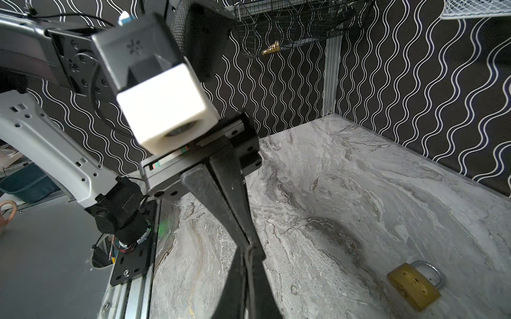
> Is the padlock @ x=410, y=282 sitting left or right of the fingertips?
right
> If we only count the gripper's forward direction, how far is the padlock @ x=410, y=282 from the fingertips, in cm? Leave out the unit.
9.5
